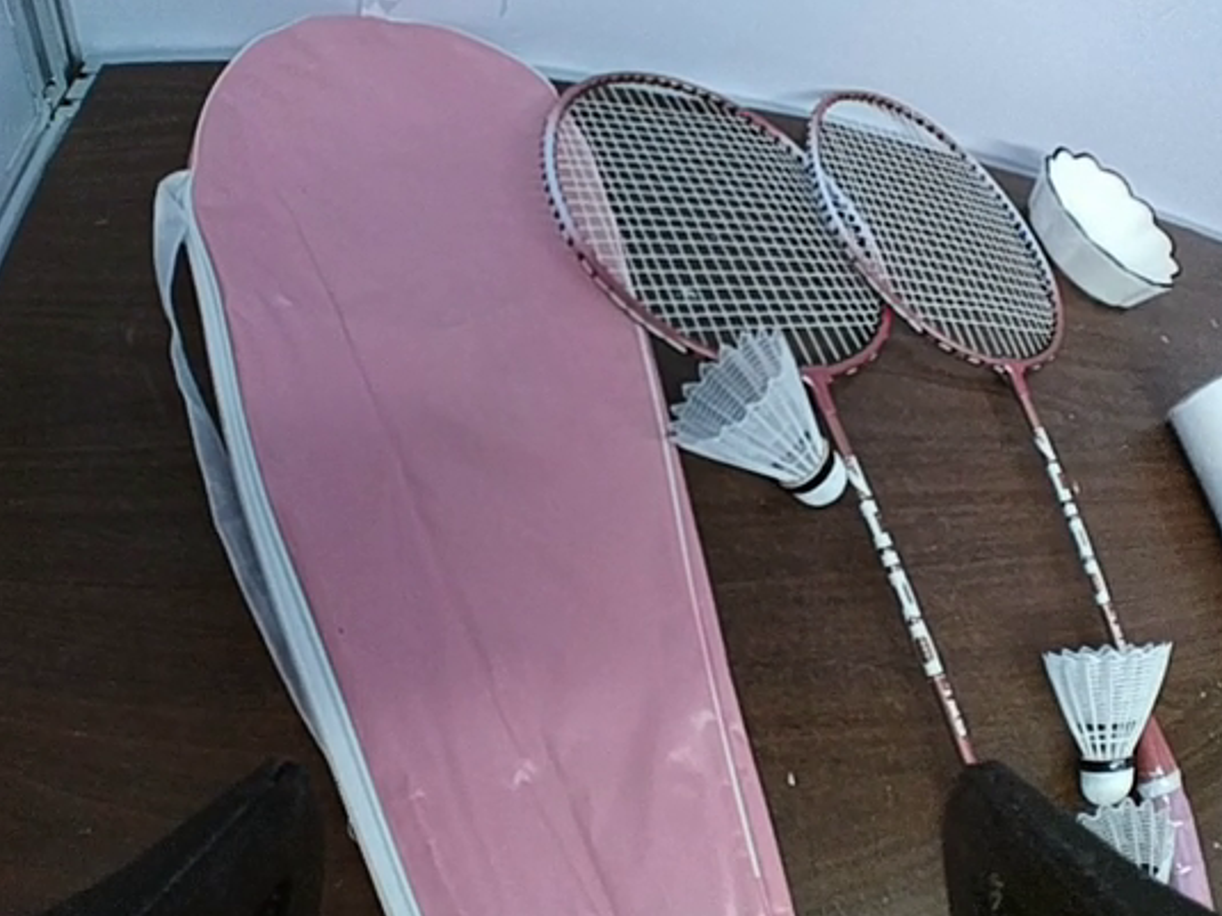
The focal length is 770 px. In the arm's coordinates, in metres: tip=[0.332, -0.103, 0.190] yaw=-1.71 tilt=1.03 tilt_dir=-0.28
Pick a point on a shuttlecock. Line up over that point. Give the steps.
Shuttlecock: at (748, 416)
Going straight down, the gripper lands at: (511, 848)
Error right in the picture ≈ 0.073 m
Error up in the picture ≈ 0.156 m
Picture right, in the arm's axes = (cos(yaw), sin(yaw)) = (cos(-1.71), sin(-1.71)) = (-0.139, -0.990)
Picture up, in the arm's axes = (-sin(yaw), cos(yaw)) = (0.990, -0.139)
Move = error right × picture right + error up × picture up = 0.073 × (-0.139, -0.990) + 0.156 × (0.990, -0.139) = (0.144, -0.094) m
New position = tip + move = (0.332, -0.103) + (0.144, -0.094) = (0.476, -0.197) m
Length of the move = √(0.144² + (-0.094)²) = 0.172 m
Already lined up (within 0.02 m)? 0.172 ≥ 0.02, so no
